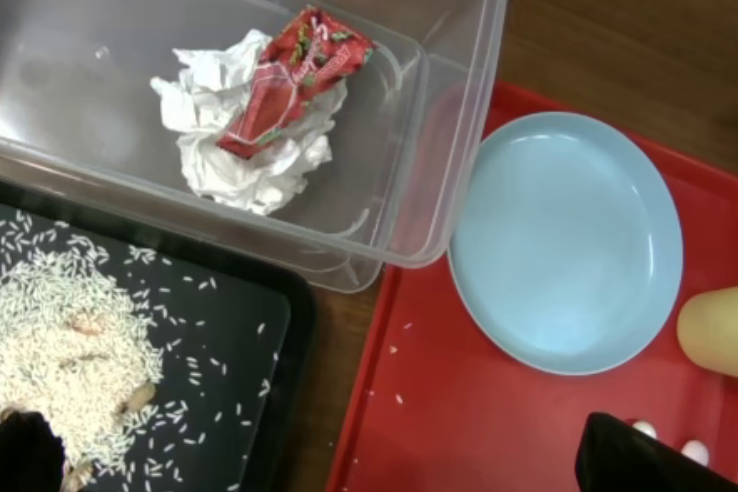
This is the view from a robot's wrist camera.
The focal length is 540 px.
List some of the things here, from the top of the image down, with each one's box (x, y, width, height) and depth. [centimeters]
red candy wrapper: [217, 7, 157, 151]; 34.6 cm
crumpled white tissue: [150, 30, 197, 185]; 32.3 cm
light blue plate: [449, 113, 234, 262]; 39.3 cm
brown dried pod: [70, 312, 35, 23]; 32.2 cm
brown dried pod: [120, 382, 37, 32]; 32.4 cm

